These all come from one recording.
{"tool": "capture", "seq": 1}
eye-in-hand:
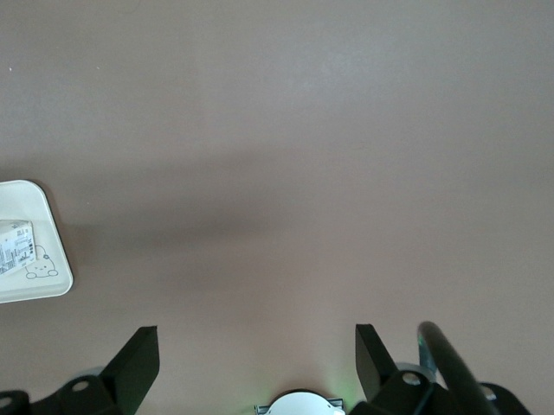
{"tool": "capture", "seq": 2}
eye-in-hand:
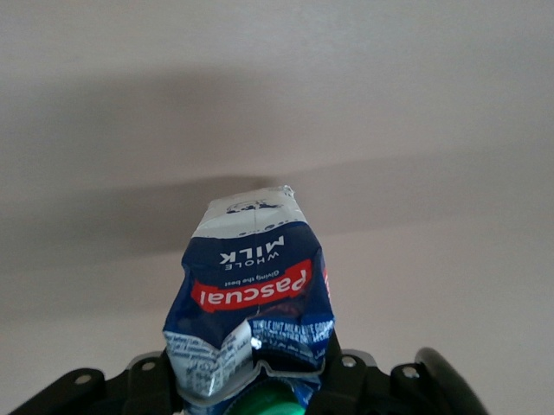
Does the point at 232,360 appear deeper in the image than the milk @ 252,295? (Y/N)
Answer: N
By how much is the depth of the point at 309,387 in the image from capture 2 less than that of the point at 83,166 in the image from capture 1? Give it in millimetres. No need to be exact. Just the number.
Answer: 445
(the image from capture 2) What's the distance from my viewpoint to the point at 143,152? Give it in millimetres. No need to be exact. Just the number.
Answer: 328
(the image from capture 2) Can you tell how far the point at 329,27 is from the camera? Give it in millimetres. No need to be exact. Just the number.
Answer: 300
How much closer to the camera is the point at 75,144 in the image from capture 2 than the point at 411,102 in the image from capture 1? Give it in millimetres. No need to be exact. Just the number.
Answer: 214
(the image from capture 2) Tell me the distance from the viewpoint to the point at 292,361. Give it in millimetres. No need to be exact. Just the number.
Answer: 115
